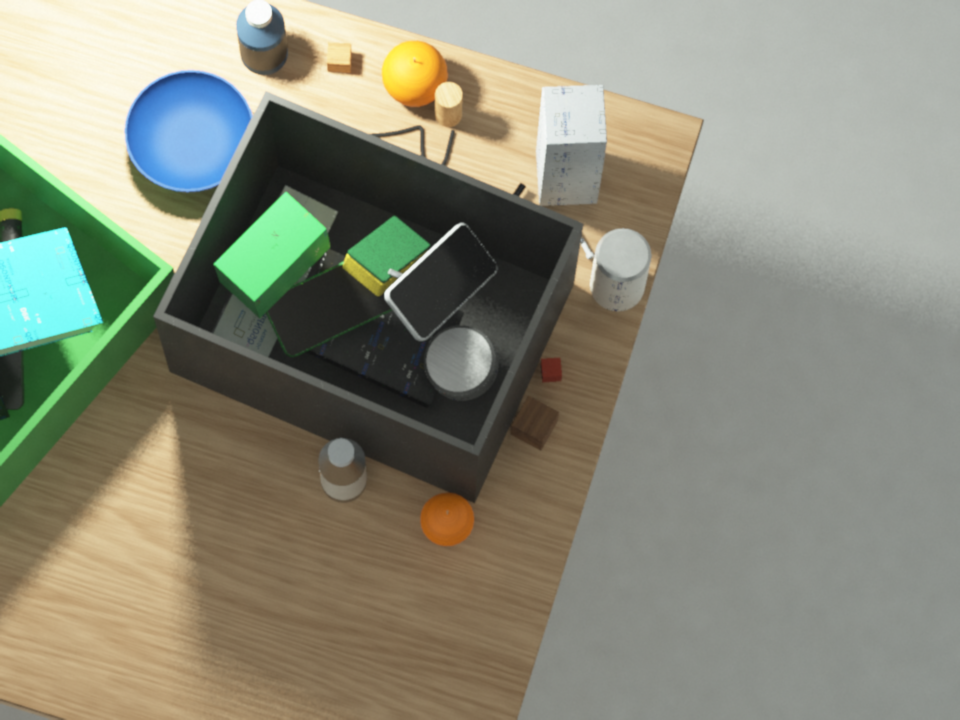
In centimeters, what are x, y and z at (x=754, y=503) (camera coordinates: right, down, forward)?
(40.2, 21.0, 435.4)

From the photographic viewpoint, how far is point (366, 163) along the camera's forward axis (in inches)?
137.58

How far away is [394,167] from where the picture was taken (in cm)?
346.6

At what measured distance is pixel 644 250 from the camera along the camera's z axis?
349.2 centimetres

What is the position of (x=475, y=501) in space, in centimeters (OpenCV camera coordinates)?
(-0.5, 16.8, 352.2)

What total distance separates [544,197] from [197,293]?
44.2 cm

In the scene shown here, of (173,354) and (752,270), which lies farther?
(752,270)

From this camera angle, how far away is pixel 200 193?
3632 millimetres

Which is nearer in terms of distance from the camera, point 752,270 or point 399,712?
point 399,712

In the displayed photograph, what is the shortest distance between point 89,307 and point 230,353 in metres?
0.216

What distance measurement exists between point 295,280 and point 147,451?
0.283 m

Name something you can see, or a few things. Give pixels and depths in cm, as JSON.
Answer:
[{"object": "cube", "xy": [534, 423], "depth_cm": 351.2}, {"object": "can", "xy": [620, 269], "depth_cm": 348.5}]

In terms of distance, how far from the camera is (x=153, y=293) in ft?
11.410

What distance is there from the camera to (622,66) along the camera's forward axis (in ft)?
14.923

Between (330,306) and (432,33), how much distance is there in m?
1.179

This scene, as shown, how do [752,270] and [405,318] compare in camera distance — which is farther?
[752,270]

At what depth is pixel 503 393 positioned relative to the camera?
333.6 centimetres

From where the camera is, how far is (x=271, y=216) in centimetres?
339.7
